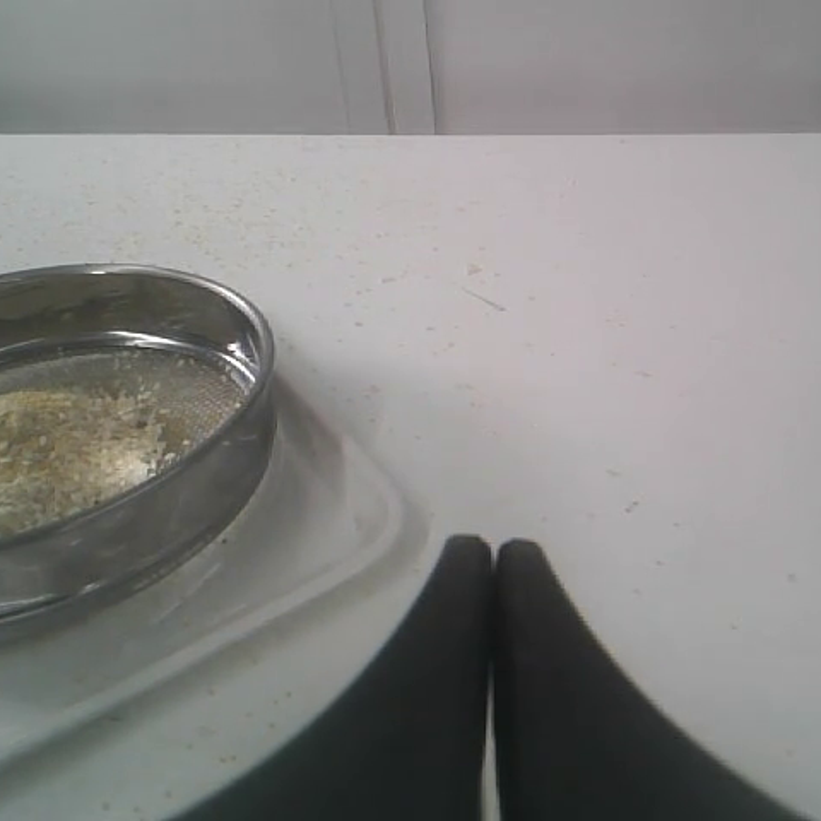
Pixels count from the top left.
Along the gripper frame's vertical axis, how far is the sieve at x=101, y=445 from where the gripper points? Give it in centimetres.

Down 8.9 cm

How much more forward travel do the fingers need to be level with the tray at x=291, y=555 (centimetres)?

19.8 cm

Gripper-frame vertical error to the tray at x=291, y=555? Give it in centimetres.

Down 11.8 cm

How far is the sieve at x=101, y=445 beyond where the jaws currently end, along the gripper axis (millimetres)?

241 mm

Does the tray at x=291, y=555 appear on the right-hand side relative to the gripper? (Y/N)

N

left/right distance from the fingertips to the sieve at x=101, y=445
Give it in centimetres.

Left 17.0 cm

